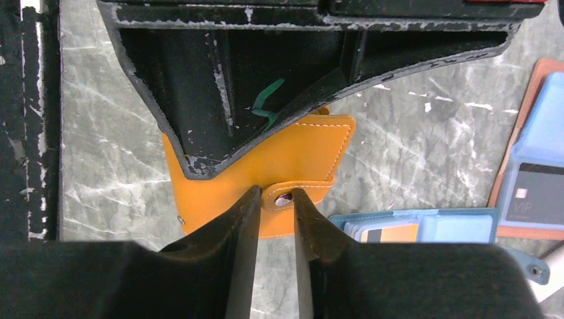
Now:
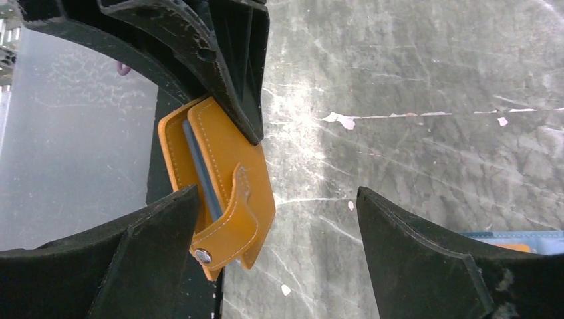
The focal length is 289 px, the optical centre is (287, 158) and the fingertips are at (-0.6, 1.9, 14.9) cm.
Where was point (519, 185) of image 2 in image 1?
[421, 170]
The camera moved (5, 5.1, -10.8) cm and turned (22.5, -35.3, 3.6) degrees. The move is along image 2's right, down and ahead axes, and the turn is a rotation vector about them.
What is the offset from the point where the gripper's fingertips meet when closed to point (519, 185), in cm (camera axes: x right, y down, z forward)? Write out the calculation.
Match in image 1: (421, 170)
Lens distortion: small
With the camera's turn undone = (421, 170) rotated by (-22.5, 35.3, -3.6) degrees = (867, 340)
Disparity in x = 867 - 519 = 348 px
Pixels from centre = 867 - 287 = 580 px
Depth = (focal length * move right - pixels from centre * move ahead) / disparity = (289 * 5 - 580 * (-10.8)) / 348 = (1445 - (-6264)) / 348 = 7709 / 348 = 22.2 cm
Right of the camera ~ 18.1 cm
Down from the camera ~ 2.1 cm
Offset = (right, down, depth) - fingertips = (18.1, 2.1, 22.2) - (-0.6, 1.9, 14.9) = (18.7, 0.2, 7.3) cm
Is that point where the fingertips would close? no
